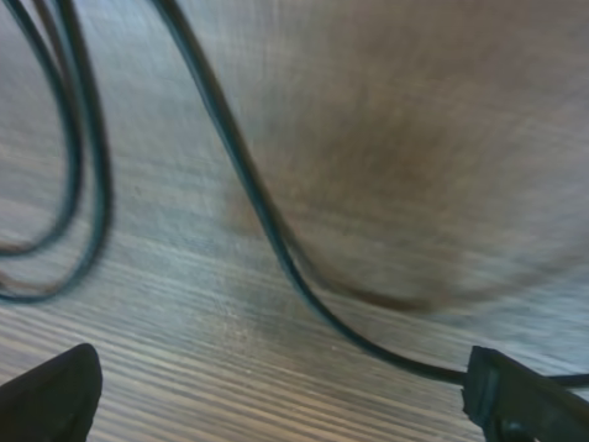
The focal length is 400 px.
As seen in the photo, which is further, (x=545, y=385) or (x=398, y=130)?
(x=398, y=130)

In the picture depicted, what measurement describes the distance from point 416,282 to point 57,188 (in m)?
0.113

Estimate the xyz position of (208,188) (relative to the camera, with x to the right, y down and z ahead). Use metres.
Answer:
(-0.024, -0.009, 0.113)

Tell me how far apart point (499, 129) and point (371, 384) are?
0.087 meters

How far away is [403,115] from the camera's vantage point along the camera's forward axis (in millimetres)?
93

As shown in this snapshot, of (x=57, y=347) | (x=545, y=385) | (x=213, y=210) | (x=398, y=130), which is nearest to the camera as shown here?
(x=545, y=385)

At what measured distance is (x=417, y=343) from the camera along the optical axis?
0.119 meters

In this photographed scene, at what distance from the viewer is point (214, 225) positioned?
0.117 m

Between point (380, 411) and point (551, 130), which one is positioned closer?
point (551, 130)

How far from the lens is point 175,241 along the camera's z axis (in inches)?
4.86

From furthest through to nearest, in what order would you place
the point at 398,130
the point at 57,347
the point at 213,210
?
the point at 57,347 > the point at 213,210 > the point at 398,130

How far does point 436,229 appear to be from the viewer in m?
0.103

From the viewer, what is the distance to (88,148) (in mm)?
116

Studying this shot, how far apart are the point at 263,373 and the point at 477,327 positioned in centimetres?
7.2

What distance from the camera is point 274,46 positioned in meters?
0.092

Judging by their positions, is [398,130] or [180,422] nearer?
[398,130]

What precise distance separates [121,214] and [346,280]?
72 mm

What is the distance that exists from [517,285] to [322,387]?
70 mm

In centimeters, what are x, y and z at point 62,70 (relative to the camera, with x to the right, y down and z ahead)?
(-6.3, -4.1, 10.7)

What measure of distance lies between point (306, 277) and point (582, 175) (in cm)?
7.2

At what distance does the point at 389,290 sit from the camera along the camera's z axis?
114 mm

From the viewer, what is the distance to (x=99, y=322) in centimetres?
14.8

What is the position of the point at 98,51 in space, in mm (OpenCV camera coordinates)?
(-51, -44, 103)
